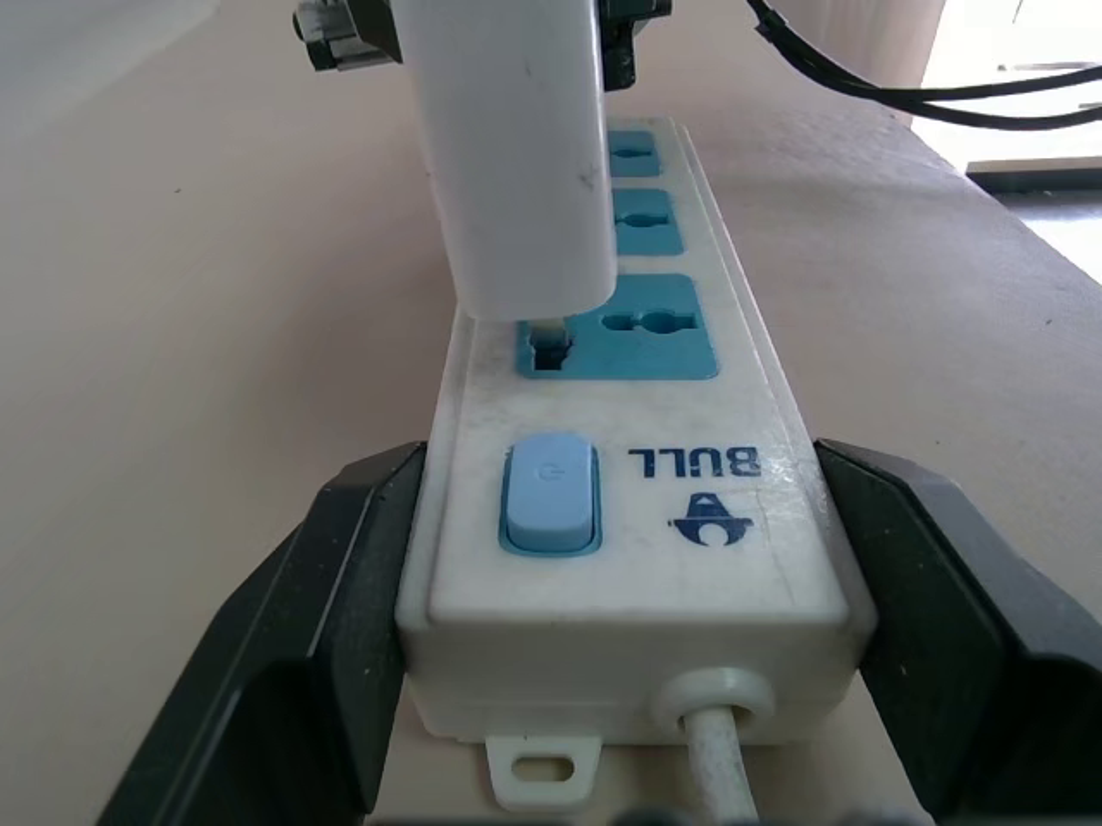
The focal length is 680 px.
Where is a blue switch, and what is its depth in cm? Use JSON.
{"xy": [548, 503], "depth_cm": 8.7}
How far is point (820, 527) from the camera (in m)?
0.087
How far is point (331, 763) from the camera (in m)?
0.067
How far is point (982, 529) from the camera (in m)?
0.072
